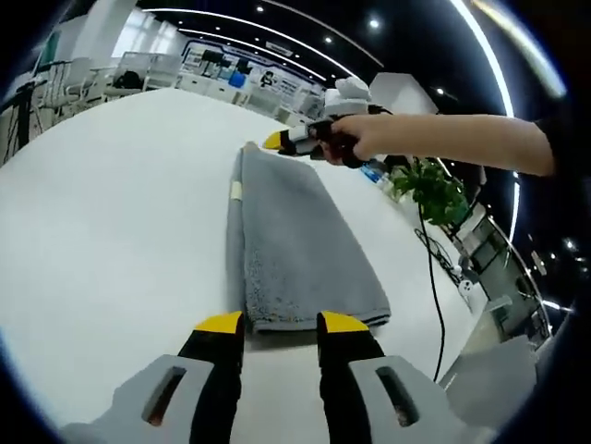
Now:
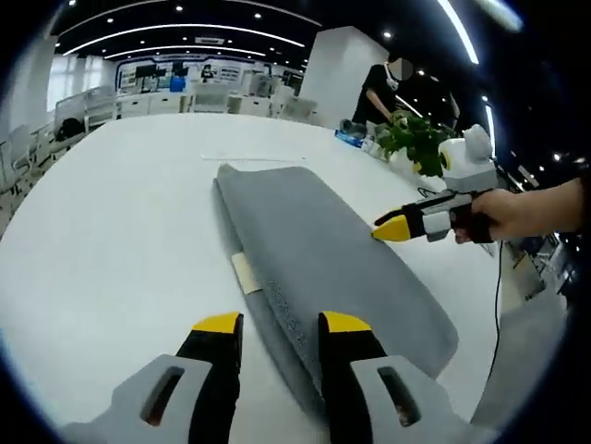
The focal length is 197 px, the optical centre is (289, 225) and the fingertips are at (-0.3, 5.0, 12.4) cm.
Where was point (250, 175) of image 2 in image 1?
[268, 155]
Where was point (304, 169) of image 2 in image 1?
[312, 169]
